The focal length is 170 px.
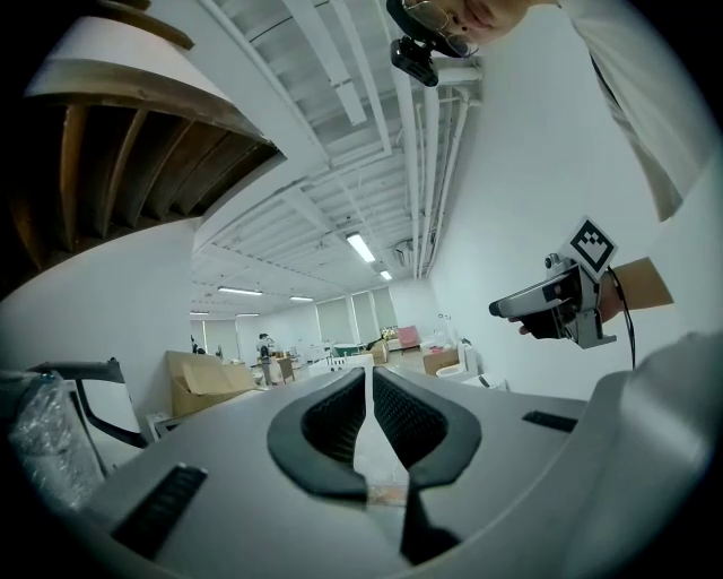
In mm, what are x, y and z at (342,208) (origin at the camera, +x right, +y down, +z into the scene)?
(-266, -1033, 2131)

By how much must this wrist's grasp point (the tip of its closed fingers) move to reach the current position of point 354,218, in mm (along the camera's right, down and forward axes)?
(-137, -1049, 2287)

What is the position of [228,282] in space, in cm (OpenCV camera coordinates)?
(-306.7, -10.6, 332.1)

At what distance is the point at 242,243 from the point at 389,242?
8.654 ft

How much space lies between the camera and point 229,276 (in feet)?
10.053

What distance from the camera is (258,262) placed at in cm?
292.8

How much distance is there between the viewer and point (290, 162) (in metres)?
1.062

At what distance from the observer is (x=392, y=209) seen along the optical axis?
91.39 inches

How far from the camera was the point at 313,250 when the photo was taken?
305.9cm

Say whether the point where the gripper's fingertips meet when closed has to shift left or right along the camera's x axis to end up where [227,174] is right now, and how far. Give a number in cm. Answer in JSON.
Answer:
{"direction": "left", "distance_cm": 118.9}

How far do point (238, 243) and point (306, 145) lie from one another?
6.751 ft

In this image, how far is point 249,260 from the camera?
9.066 feet

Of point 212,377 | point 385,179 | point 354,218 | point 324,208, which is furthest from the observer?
point 354,218

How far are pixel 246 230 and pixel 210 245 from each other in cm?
70.0

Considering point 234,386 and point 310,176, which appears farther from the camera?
point 310,176

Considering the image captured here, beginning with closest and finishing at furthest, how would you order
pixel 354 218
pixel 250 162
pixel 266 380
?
pixel 250 162
pixel 354 218
pixel 266 380

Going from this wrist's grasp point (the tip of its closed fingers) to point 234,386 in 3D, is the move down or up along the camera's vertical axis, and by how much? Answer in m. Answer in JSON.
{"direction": "down", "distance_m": 0.656}

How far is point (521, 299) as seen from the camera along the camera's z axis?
15.1 centimetres

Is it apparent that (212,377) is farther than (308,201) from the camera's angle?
No

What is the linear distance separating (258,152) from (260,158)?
7.4 centimetres

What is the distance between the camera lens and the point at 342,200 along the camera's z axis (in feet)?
6.500

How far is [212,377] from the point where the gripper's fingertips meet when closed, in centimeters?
141.1

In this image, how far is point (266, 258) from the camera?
2.957 m

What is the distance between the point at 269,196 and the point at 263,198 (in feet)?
0.184

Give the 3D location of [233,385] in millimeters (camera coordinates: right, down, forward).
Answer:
(-927, 704, 949)

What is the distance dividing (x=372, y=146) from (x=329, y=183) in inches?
26.87

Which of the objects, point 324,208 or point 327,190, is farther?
point 324,208
